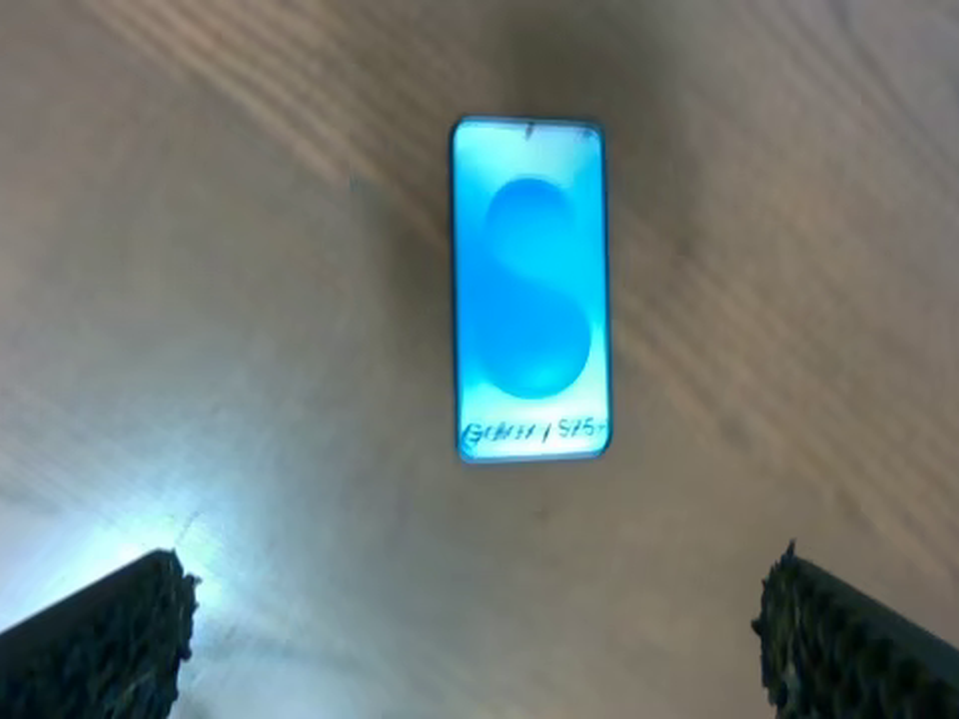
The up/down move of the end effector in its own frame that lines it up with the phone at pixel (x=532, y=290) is 3.2 centimetres down.
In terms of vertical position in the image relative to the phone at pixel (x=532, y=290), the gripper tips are further down.
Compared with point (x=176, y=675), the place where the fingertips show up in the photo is higher.
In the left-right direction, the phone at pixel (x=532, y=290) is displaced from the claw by 2.3 centimetres to the right.
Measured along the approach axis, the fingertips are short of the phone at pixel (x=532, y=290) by 21.4 centimetres.
